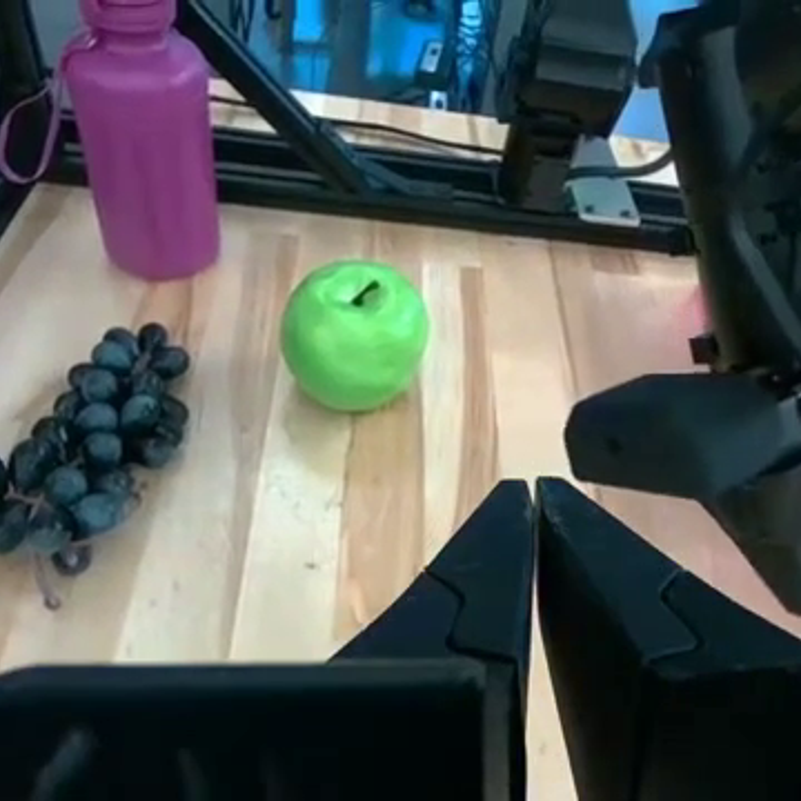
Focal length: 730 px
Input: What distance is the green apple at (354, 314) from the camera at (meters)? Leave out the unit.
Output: 0.38
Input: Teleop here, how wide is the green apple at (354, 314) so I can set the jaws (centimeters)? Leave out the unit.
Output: 8
